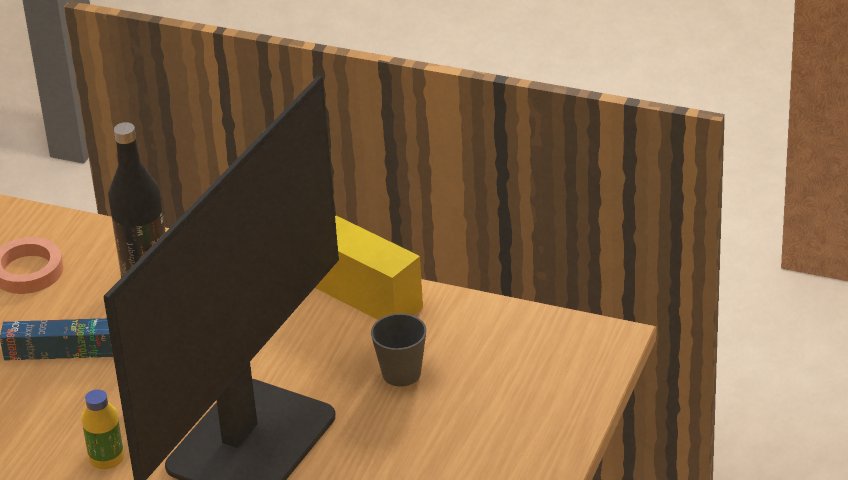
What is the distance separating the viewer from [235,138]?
13.679ft

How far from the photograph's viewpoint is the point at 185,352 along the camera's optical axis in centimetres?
325.9

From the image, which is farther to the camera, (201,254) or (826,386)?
(826,386)

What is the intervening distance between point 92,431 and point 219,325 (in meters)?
0.266

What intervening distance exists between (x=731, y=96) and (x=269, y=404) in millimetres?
2099

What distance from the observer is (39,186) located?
524.7 centimetres

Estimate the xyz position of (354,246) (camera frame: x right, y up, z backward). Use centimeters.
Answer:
(-10.3, -1.0, -369.1)

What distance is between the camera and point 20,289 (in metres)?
3.792

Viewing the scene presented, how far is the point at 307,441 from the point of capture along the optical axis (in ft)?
11.459

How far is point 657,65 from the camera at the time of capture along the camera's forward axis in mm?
5487

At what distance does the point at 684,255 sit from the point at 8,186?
1823mm

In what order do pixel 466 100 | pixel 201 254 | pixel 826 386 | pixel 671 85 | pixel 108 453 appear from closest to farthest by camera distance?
pixel 201 254, pixel 108 453, pixel 466 100, pixel 826 386, pixel 671 85

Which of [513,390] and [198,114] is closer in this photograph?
[513,390]

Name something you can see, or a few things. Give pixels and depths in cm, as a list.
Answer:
- bottle [133, 202]: 364.5 cm
- block [373, 274]: 365.6 cm

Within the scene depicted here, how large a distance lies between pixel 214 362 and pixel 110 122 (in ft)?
3.331

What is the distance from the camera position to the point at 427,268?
4.191 metres

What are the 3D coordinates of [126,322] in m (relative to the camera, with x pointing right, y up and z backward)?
(-0.370, -0.103, -3.101)

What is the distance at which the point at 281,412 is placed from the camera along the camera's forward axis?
3.543 metres
